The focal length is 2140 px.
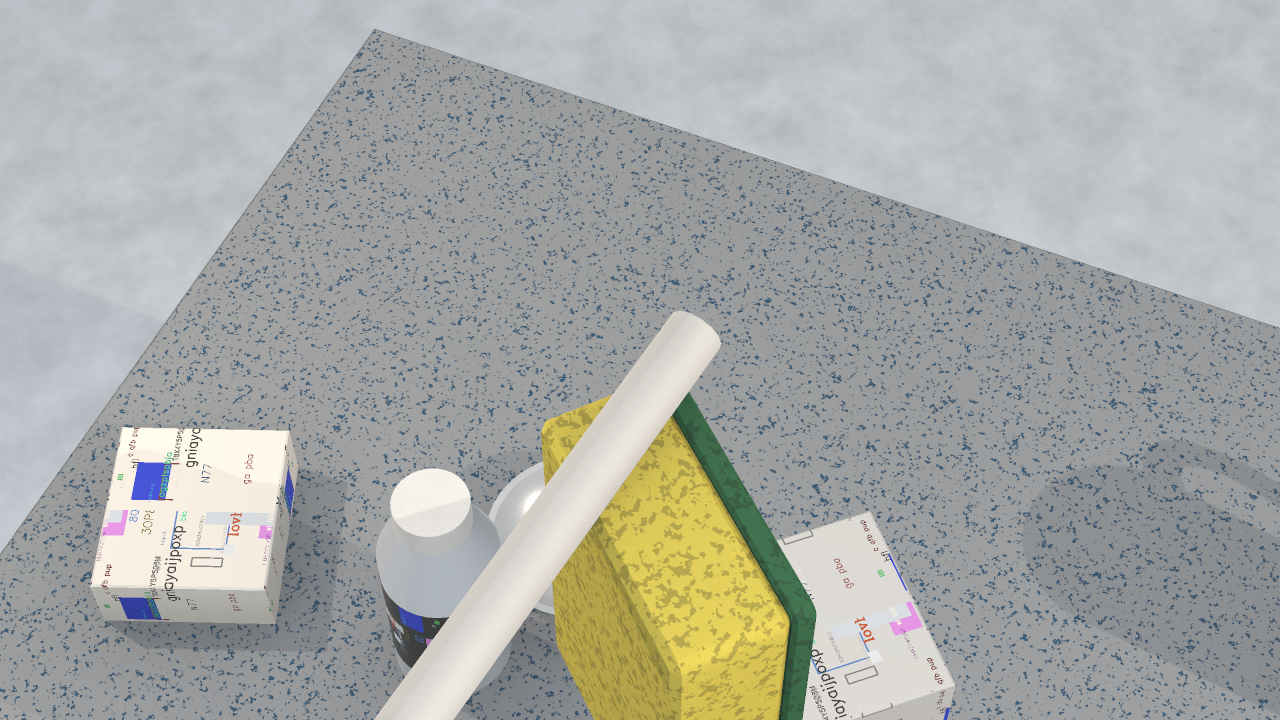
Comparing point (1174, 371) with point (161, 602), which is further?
point (1174, 371)

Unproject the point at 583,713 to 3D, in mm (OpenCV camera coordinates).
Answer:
(-23, 144, 872)

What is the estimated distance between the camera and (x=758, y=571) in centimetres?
46.7

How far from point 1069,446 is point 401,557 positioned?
12.34 inches

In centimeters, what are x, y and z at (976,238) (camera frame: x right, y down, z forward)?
(15.9, -5.7, 101.4)

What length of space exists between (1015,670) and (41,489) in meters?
1.366

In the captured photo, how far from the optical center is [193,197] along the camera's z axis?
2248 millimetres

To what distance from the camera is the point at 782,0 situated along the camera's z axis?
2409 millimetres

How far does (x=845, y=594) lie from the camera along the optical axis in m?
0.684

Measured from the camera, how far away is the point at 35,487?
2.041 meters

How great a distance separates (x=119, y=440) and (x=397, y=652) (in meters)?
0.156

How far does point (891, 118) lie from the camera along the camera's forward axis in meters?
2.306

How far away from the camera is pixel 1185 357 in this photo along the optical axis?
3.192ft

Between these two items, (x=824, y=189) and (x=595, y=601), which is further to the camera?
(x=824, y=189)

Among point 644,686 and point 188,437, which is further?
point 188,437

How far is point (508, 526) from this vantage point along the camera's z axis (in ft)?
2.988

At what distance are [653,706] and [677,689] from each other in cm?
2.6

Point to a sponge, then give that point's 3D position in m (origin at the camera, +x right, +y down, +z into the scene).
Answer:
(679, 588), at (0.009, 0.049, 0.463)
